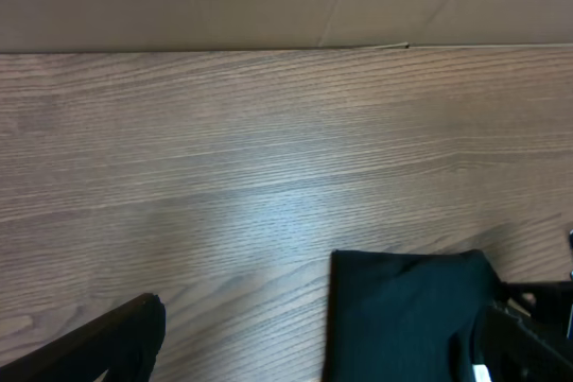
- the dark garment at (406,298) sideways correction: Right: 10 cm.
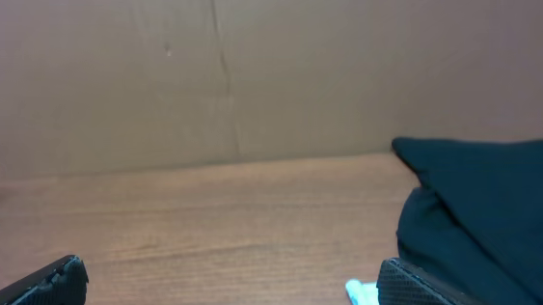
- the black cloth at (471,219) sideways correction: Right: 29 cm.
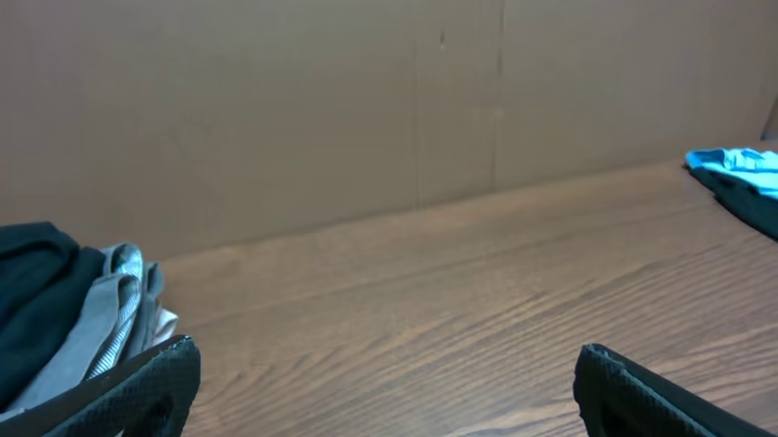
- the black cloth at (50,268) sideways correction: Left: 28 cm.
